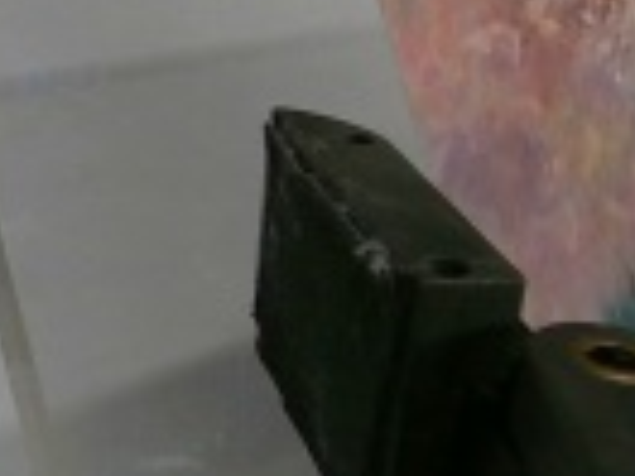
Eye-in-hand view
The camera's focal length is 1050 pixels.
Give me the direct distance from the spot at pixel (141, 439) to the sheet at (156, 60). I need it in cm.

about 4.5 cm

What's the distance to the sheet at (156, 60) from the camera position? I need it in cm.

about 12.4 cm

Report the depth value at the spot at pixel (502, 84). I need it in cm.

about 17.7 cm

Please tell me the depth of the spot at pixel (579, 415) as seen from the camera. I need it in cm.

about 7.5 cm

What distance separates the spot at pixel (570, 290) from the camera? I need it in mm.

about 181 mm

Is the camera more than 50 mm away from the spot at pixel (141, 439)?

yes

